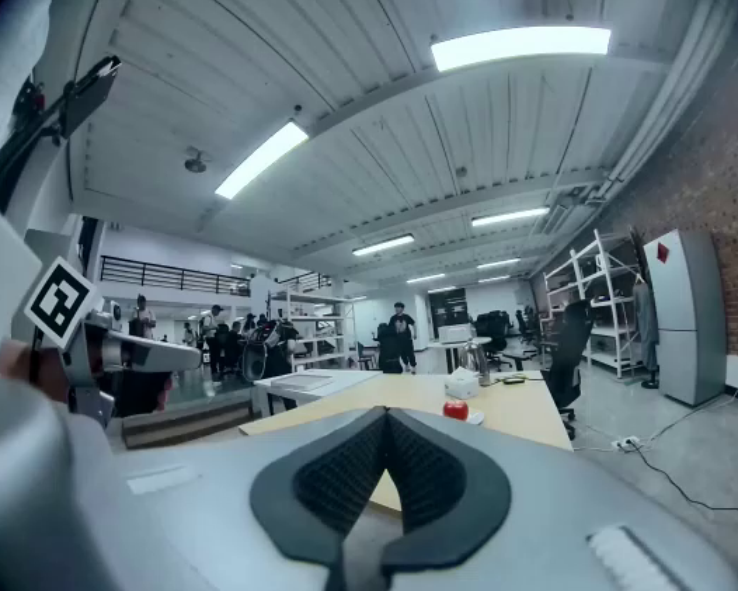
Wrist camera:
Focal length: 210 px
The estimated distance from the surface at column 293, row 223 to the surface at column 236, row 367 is 320 centimetres.
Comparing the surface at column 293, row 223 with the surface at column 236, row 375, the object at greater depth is the surface at column 236, row 375.
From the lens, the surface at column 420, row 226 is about 377 centimetres away.
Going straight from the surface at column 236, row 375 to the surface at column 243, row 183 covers 390 centimetres.
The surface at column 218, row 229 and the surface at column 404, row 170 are 295 centimetres apart.
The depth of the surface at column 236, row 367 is 408 centimetres.
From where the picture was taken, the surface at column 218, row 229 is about 302 centimetres away.
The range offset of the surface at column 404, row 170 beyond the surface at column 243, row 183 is 55 centimetres.
